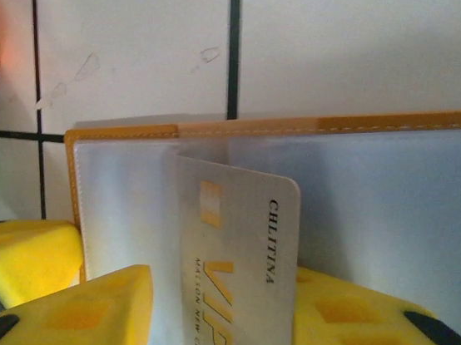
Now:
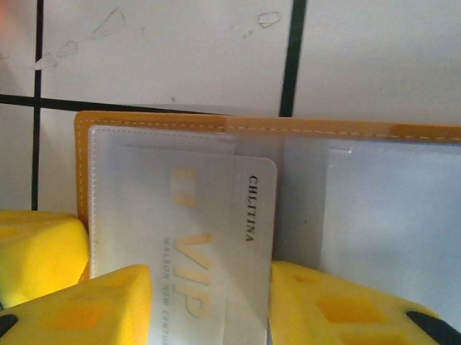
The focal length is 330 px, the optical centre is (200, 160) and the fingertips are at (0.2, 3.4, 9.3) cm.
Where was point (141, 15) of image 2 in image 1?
[111, 57]
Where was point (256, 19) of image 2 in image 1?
[201, 55]
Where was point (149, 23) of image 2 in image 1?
[118, 64]
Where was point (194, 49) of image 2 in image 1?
[154, 84]
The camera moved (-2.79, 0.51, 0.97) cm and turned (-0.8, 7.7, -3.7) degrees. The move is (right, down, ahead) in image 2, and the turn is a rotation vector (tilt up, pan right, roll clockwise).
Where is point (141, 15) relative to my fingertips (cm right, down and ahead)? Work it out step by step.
In image 1: (111, 57)
Lens distortion: small
Without the rotation = (111, 57) rotated by (0.8, -7.7, 3.7) degrees = (68, 40)
Shift in x = 68 - 141 = -73 px
Pixels from centre = 68 - 200 = -132 px
Depth = (focal length · move right - pixels from centre · move ahead) / shift = (330 · (-2.79) - (-132) · 0.97) / (-73) = (-920.7 - (-128.04)) / (-73) = -792.66 / (-73) = 10.9 cm
Right of the camera = (x - centre x) · depth / focal length = (141 - 200) · 10.9 / 330 = -1.9 cm
Down from the camera = (y - centre y) · depth / focal length = (15 - 160) · 10.9 / 330 = -4.8 cm
From the fingertips = (right, down, depth) - fingertips = (-1.9, -4.8, 10.9) - (0.2, 3.4, 9.3) = (-2.1, -8.2, 1.6) cm
Between the fingers? no
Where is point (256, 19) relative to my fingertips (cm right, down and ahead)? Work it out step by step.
In image 1: (201, 55)
Lens distortion: small
Without the rotation = (201, 55) rotated by (0.8, -7.7, 3.7) degrees = (163, 48)
Shift in x = 163 - 256 = -93 px
Pixels from centre = 163 - 200 = -37 px
Depth = (focal length · move right - pixels from centre · move ahead) / shift = (330 · (-2.79) - (-37) · 0.97) / (-93) = (-920.7 - (-35.89)) / (-93) = -884.81 / (-93) = 9.5 cm
Right of the camera = (x - centre x) · depth / focal length = (256 - 200) · 9.5 / 330 = 1.6 cm
Down from the camera = (y - centre y) · depth / focal length = (19 - 160) · 9.5 / 330 = -4.1 cm
From the fingertips = (right, down, depth) - fingertips = (1.6, -4.1, 9.5) - (0.2, 3.4, 9.3) = (1.4, -7.5, 0.2) cm
Between the fingers? no
